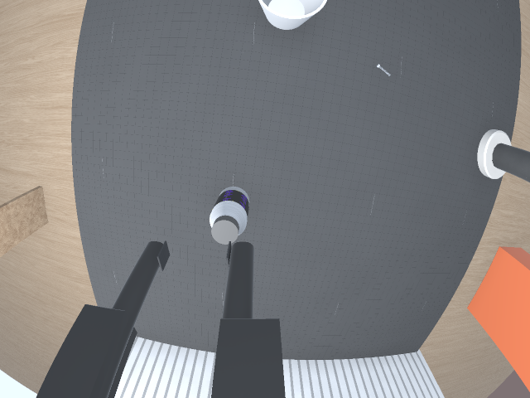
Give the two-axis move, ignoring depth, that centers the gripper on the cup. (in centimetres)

To aim the arm at the cup, jog it 7.8 centimetres to the right and 19.5 centimetres up.

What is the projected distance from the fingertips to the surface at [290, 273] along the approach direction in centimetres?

Moving straight along its axis, the tool tip reaches the level of the surface at [290, 273] after 19.5 centimetres.

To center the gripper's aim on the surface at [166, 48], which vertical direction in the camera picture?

Per the wrist feed, pointing the jaws at the surface at [166, 48] needs a move up.

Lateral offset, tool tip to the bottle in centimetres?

Lining my fingers up with the bottle takes a sideways move of 0.4 centimetres to the right.

